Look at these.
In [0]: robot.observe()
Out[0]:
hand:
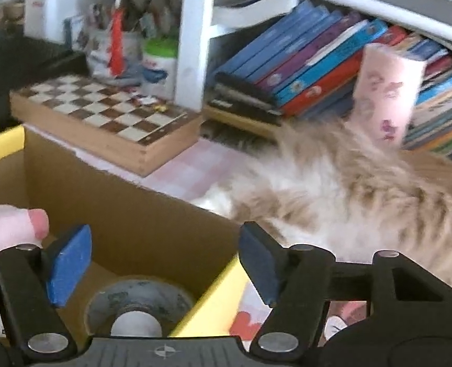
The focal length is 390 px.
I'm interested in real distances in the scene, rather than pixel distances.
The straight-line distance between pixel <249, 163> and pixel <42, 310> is 393 mm.
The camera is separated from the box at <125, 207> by 292 mm.
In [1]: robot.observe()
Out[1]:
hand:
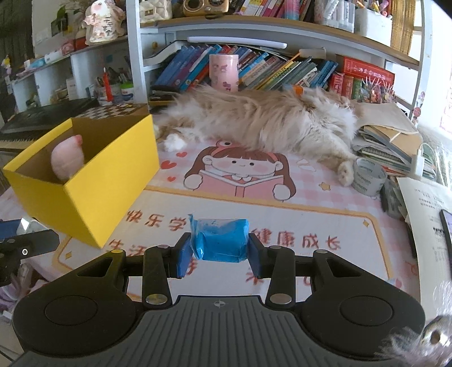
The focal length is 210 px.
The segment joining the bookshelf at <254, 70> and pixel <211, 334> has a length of 690 mm.
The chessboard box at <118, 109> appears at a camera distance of 608 mm.
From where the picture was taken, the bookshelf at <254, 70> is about 589 mm away.
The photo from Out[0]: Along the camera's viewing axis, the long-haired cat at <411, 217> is 349 mm out.
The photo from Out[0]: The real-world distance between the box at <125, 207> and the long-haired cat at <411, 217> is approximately 264 mm.
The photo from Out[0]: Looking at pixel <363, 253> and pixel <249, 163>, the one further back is pixel <249, 163>.
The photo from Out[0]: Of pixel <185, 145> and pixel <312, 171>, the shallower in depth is pixel <312, 171>.
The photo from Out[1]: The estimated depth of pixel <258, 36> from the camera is 576 mm.
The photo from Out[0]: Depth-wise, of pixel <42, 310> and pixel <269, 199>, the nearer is pixel <42, 310>.
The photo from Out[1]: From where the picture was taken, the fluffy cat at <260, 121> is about 435 mm away.
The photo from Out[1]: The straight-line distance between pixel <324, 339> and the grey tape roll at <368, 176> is 393 mm.
